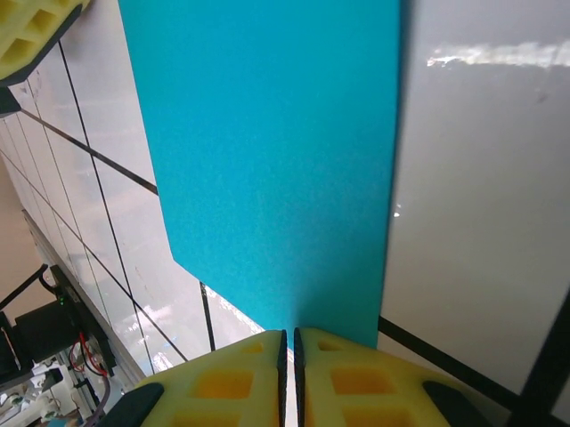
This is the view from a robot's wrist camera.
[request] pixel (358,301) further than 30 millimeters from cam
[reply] yes
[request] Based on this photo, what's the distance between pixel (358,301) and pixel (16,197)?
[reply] approx. 741 millimeters
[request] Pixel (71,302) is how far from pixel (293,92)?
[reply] approx. 488 millimeters
